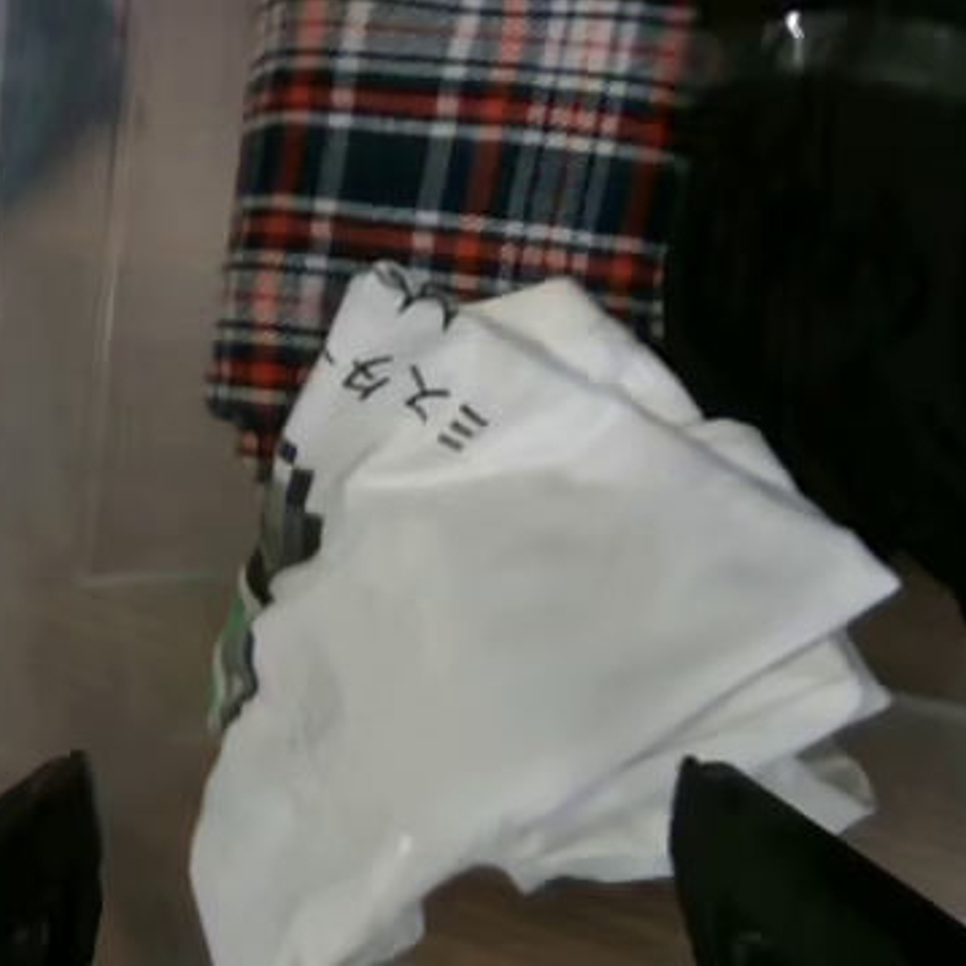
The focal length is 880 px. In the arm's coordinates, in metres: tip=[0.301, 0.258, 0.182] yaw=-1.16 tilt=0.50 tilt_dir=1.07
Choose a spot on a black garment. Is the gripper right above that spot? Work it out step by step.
Black garment: at (934, 246)
Spot straight below the gripper: (559, 616)
Gap right in the image ≈ 0.074 m
Gap up in the image ≈ 0.078 m
Image right, in the arm's axes = (cos(yaw), sin(yaw)) = (cos(-1.16), sin(-1.16)) = (0.399, -0.917)
Image up, in the arm's axes = (-sin(yaw), cos(yaw)) = (0.917, 0.399)
Move = gap right · image right + gap up · image up = 0.074 · (0.399, -0.917) + 0.078 · (0.917, 0.399) = (0.101, -0.037) m
New position = tip + move = (0.301, 0.258) + (0.101, -0.037) = (0.402, 0.221) m
Length of the move = √(0.101² + (-0.037)²) = 0.108 m
Lined up (within 0.02 m)? 0.108 ≥ 0.02, so no
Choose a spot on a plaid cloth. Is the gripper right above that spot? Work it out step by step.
Plaid cloth: at (460, 128)
Spot straight below the gripper: (559, 616)
Gap right in the image ≈ -0.032 m
Gap up in the image ≈ 0.122 m
Image right, in the arm's axes = (cos(yaw), sin(yaw)) = (cos(-1.16), sin(-1.16)) = (0.399, -0.917)
Image up, in the arm's axes = (-sin(yaw), cos(yaw)) = (0.917, 0.399)
Move = gap right · image right + gap up · image up = -0.032 · (0.399, -0.917) + 0.122 · (0.917, 0.399) = (0.099, 0.078) m
New position = tip + move = (0.301, 0.258) + (0.099, 0.078) = (0.400, 0.336) m
Length of the move = √(0.099² + 0.078²) = 0.126 m
Lined up (within 0.02 m)? 0.126 ≥ 0.02, so no
